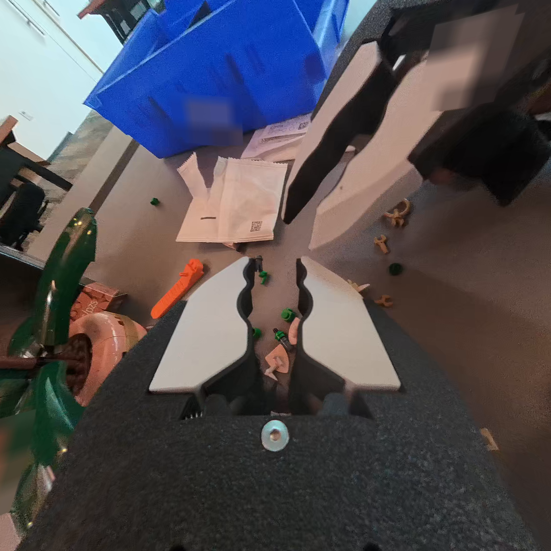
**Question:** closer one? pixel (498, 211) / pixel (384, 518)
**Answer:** pixel (384, 518)

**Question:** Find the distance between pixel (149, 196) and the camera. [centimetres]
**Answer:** 34.2 cm

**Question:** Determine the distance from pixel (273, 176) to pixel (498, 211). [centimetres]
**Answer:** 17.3 cm

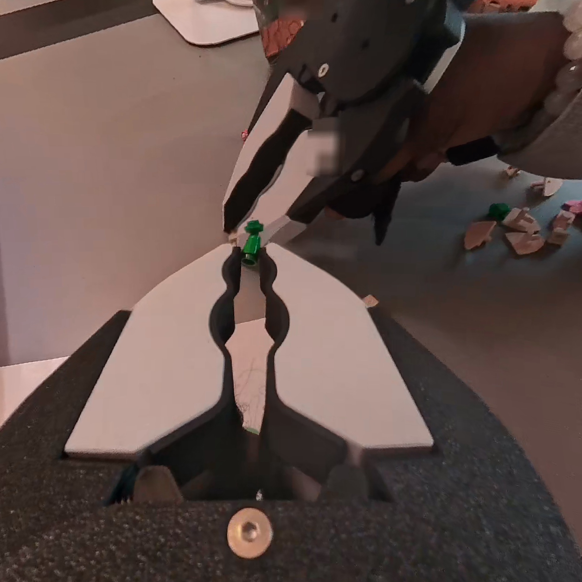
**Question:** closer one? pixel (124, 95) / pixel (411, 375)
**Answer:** pixel (411, 375)

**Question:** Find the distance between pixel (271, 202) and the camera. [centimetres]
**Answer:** 18.2 cm

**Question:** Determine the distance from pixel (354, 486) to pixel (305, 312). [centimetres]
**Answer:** 4.3 cm

